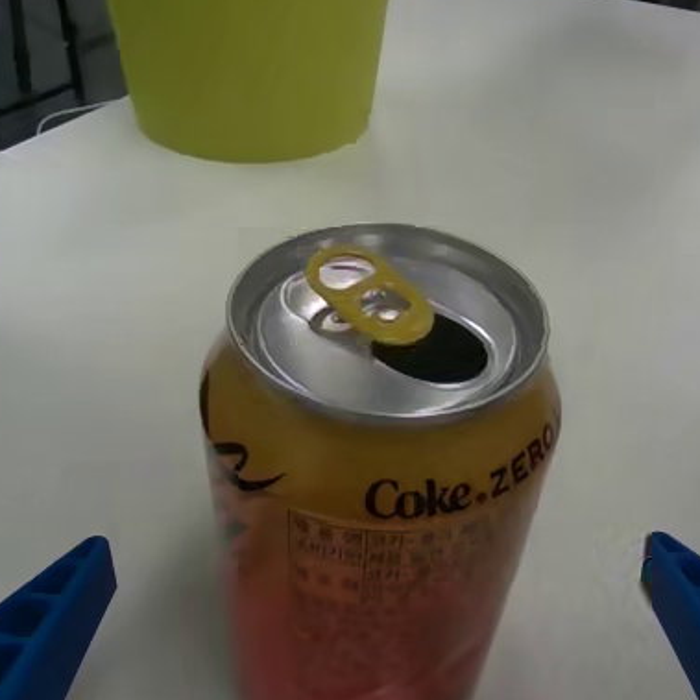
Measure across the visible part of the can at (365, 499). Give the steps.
Physical size: about 5.8 cm
Edges: (219, 519), (543, 476)
Apparent size = sqrt((543 - 219)^2 + (519 - 476)^2) = 327 px
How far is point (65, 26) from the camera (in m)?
2.391
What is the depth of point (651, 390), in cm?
29.9
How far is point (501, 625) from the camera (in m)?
0.213
